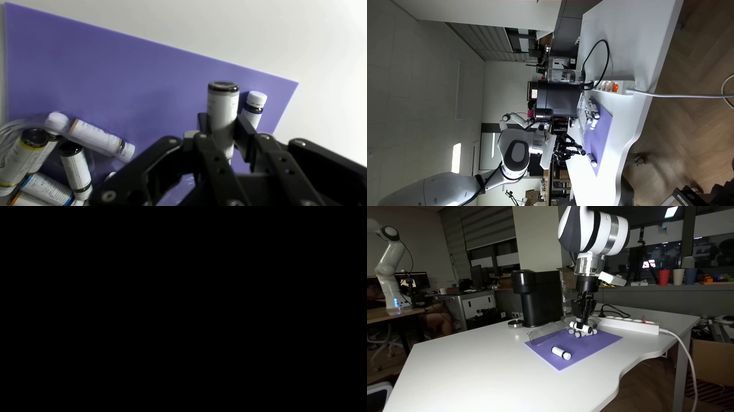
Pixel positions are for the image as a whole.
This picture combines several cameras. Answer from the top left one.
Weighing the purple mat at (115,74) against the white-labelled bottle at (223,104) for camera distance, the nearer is the white-labelled bottle.
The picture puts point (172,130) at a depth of 26.9 centimeters.
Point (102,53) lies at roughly 21.4 centimeters from the camera.
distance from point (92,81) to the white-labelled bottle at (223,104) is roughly 14.9 centimeters
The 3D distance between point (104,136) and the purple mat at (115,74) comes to 7.1 centimeters.
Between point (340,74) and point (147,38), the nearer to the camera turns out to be point (147,38).
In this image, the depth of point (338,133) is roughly 32.9 centimeters.
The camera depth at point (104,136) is 23.6 centimeters.
